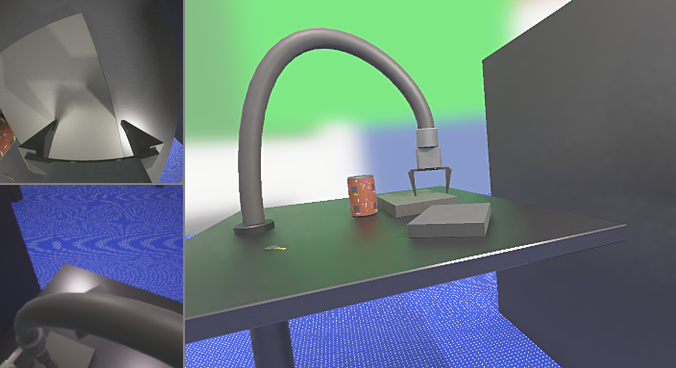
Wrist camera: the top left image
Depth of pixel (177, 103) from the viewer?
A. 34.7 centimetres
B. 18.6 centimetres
B.

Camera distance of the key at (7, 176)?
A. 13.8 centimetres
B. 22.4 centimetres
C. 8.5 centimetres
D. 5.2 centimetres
B.

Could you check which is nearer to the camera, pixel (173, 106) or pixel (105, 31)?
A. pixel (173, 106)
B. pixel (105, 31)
B.

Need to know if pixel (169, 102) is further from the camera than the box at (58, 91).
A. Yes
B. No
A.

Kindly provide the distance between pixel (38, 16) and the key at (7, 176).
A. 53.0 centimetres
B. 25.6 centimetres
A.

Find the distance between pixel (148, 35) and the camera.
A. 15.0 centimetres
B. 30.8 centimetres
A.

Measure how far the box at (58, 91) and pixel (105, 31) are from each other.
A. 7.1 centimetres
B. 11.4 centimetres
B.

